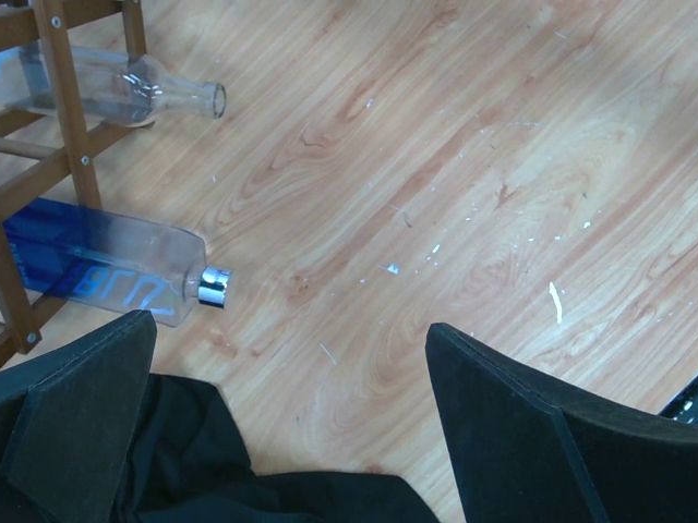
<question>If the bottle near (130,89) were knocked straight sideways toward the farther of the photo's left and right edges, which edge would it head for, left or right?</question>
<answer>Right</answer>
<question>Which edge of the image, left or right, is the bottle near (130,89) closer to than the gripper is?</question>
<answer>Left</answer>
